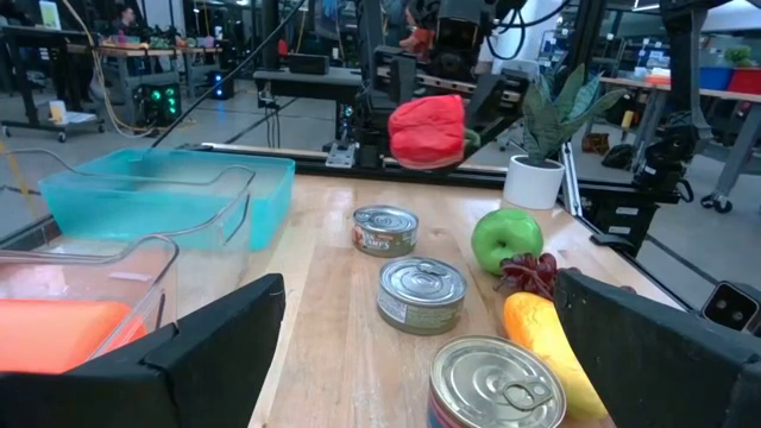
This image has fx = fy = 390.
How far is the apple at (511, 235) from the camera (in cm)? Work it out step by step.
Actual size ≈ 7.9 cm
Opposite edges: (475, 254), (536, 222)
Size in the image = sqrt((536 - 475)^2 + (254 - 222)^2) = 69 px
Distance from the camera = focal length * actual size / size in the image = 390 * 7.9 / 69 = 44.7 cm
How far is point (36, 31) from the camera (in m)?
3.621
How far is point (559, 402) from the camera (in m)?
0.246
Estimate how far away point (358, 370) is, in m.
0.314
